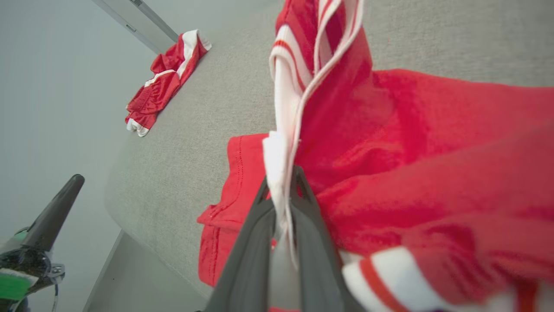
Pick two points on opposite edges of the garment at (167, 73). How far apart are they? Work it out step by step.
Actual span ~ 26.6 cm
Endpoints: (127, 128), (198, 32)
Span in the image = sqrt((198 - 127)**2 + (128 - 32)**2) = 119 px
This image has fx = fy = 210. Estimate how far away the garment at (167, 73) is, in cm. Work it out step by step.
Distance from the camera = focal length * actual span / span in the image = 210 * 26.6 / 119 = 46.9 cm
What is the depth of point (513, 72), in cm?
13.3
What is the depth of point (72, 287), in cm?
84.1
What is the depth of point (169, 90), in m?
0.436
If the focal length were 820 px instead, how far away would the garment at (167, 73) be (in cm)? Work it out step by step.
Distance from the camera = focal length * actual span / span in the image = 820 * 26.6 / 119 = 183.3 cm
